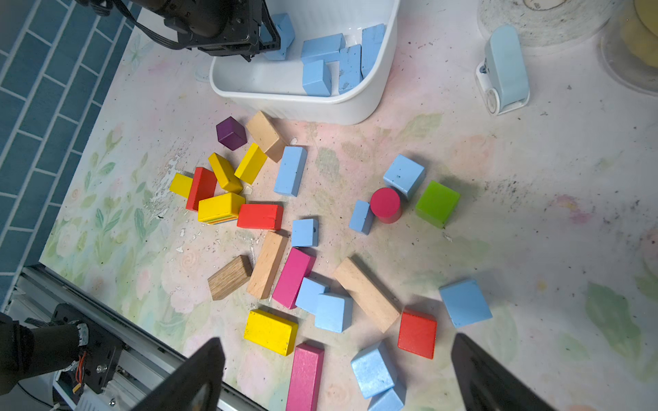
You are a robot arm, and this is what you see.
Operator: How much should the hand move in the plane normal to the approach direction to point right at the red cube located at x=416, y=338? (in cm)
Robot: 7.2 to the right; 9.2 down
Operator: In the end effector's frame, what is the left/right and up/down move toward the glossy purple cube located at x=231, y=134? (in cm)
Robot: 15.0 to the left; 3.3 up
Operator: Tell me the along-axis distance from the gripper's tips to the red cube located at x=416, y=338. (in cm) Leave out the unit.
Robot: 7.2
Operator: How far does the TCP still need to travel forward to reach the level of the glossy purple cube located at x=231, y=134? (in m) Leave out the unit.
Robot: 0.286
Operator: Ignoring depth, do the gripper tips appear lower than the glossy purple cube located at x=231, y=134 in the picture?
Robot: yes
